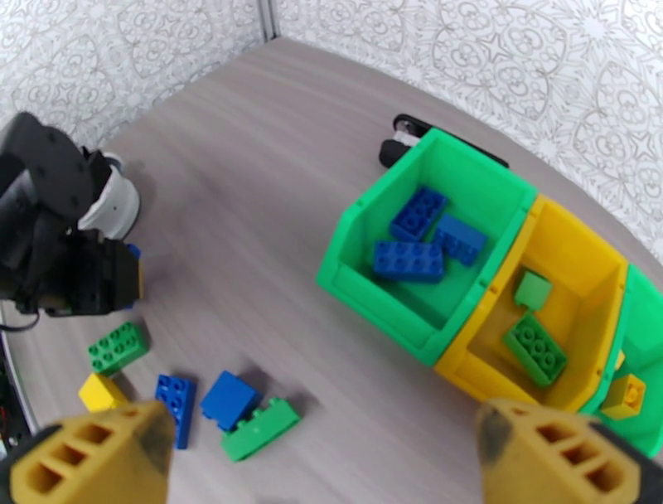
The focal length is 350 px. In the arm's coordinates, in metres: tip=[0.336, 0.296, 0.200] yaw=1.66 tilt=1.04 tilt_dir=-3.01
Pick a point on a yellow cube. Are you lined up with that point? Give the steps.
Yellow cube: at (101, 392)
Going straight down, the gripper lands at: (345, 440)
Error right in the image ≈ -0.218 m
Error up in the image ≈ 0.018 m
Image right, in the arm's axes = (cos(yaw), sin(yaw)) = (cos(1.66), sin(1.66)) = (-0.089, 0.996)
Image up, in the arm's axes = (-sin(yaw), cos(yaw)) = (-0.996, -0.089)
Move = error right · image right + error up · image up = -0.218 · (-0.089, 0.996) + 0.018 · (-0.996, -0.089) = (0.001, -0.219) m
Target = tip + move = (0.336, 0.296) + (0.001, -0.219) = (0.337, 0.077) m
Length of the move = √(0.001² + (-0.219)²) = 0.219 m
Lined up (within 0.02 m)? 0.219 ≥ 0.02, so no
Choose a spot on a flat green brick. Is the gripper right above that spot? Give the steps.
Flat green brick: at (262, 427)
Going straight down, the gripper lands at: (345, 440)
Error right in the image ≈ -0.061 m
Error up in the image ≈ 0.009 m
Image right, in the arm's axes = (cos(yaw), sin(yaw)) = (cos(1.66), sin(1.66)) = (-0.089, 0.996)
Image up, in the arm's axes = (-sin(yaw), cos(yaw)) = (-0.996, -0.089)
Move = error right · image right + error up · image up = -0.061 · (-0.089, 0.996) + 0.009 · (-0.996, -0.089) = (-0.004, -0.062) m
Target = tip + move = (0.336, 0.296) + (-0.004, -0.062) = (0.332, 0.234) m
Length of the move = √((-0.004)² + (-0.062)²) = 0.062 m
Lined up (within 0.02 m)? 0.062 ≥ 0.02, so no
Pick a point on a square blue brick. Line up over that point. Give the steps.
Square blue brick: at (229, 400)
Going straight down, the gripper lands at: (345, 440)
Error right in the image ≈ -0.089 m
Error up in the image ≈ 0.028 m
Image right, in the arm's axes = (cos(yaw), sin(yaw)) = (cos(1.66), sin(1.66)) = (-0.089, 0.996)
Image up, in the arm's axes = (-sin(yaw), cos(yaw)) = (-0.996, -0.089)
Move = error right · image right + error up · image up = -0.089 · (-0.089, 0.996) + 0.028 · (-0.996, -0.089) = (-0.020, -0.091) m
Target = tip + move = (0.336, 0.296) + (-0.020, -0.091) = (0.316, 0.205) m
Length of the move = √((-0.020)² + (-0.091)²) = 0.093 m
Lined up before the move (within 0.02 m)? 0.093 ≥ 0.02, so no
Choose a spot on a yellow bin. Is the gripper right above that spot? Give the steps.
Yellow bin: at (580, 249)
Going straight down, the gripper lands at: (345, 440)
Error right in the image ≈ 0.232 m
Error up in the image ≈ 0.136 m
Image right, in the arm's axes = (cos(yaw), sin(yaw)) = (cos(1.66), sin(1.66)) = (-0.089, 0.996)
Image up, in the arm's axes = (-sin(yaw), cos(yaw)) = (-0.996, -0.089)
Move = error right · image right + error up · image up = 0.232 · (-0.089, 0.996) + 0.136 · (-0.996, -0.089) = (-0.156, 0.219) m
Target = tip + move = (0.336, 0.296) + (-0.156, 0.219) = (0.180, 0.515) m
Length of the move = √((-0.156)² + 0.219²) = 0.269 m
Lined up (within 0.02 m)? 0.269 ≥ 0.02, so no
